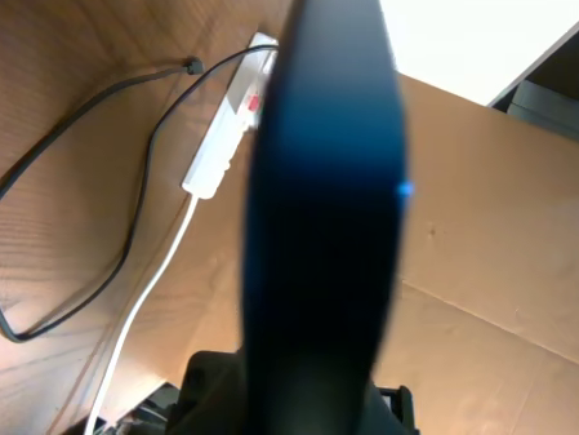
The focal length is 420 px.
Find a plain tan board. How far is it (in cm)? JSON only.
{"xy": [538, 226], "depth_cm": 83.2}
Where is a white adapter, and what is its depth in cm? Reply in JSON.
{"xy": [235, 119], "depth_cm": 48.5}
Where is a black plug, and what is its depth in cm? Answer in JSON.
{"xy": [194, 65], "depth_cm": 38.8}
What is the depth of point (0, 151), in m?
0.230
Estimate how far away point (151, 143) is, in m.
0.379
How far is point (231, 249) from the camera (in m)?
0.869
